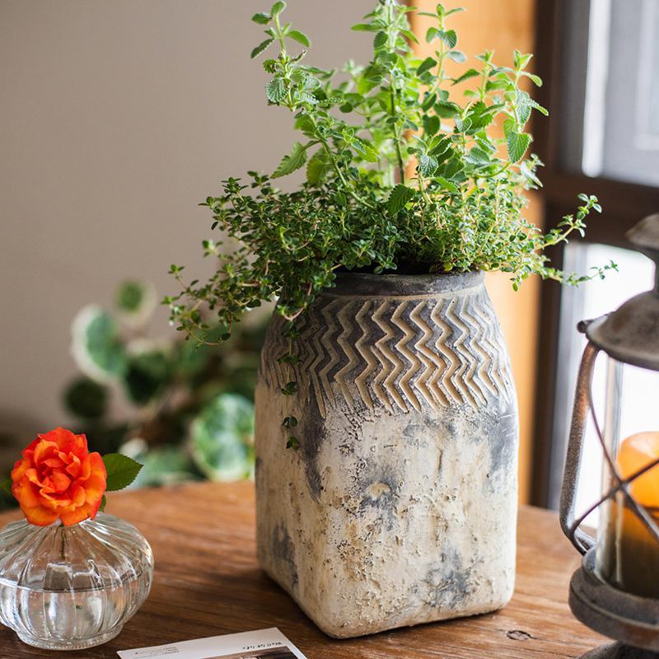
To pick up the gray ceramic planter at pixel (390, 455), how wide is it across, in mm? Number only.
169
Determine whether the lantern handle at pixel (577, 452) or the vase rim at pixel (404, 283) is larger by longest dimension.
lantern handle
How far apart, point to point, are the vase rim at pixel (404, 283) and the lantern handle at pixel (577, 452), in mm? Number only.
153
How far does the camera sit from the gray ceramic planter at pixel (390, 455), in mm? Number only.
1009
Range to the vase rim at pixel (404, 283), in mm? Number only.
1008
